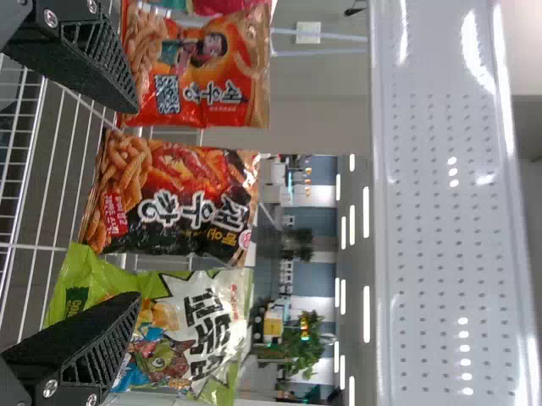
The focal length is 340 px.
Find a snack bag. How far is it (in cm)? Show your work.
Position in the image: (164, 198)
Endpoints: (91, 189), (254, 214)
Apparent size = sqrt((254 - 91)^2 + (214 - 189)^2) = 165 px
Real size ≈ 19.4 cm
Depth = focal length * real size / apparent size = 340 * 19.4 / 165 = 40.0 cm
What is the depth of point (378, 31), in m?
0.495
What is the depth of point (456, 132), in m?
0.458
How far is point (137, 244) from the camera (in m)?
0.385
